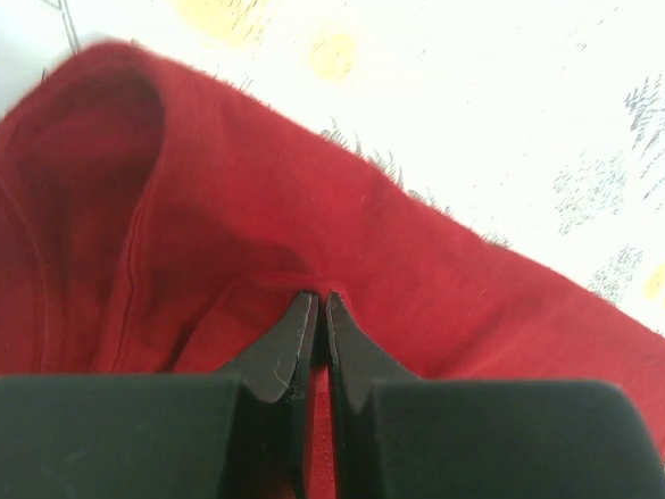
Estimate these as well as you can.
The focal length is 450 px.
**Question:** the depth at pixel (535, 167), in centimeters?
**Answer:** Its depth is about 22.1 centimeters.

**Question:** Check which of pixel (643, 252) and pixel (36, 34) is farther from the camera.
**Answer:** Pixel (643, 252) sits farther back.

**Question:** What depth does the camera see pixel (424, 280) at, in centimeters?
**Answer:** Close to 20.2 centimeters.

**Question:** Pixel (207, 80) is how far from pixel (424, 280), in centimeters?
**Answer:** My estimate is 12.3 centimeters.

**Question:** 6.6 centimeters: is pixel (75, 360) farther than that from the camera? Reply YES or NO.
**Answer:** YES

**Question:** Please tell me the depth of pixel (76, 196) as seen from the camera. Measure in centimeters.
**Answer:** Approximately 12.5 centimeters.

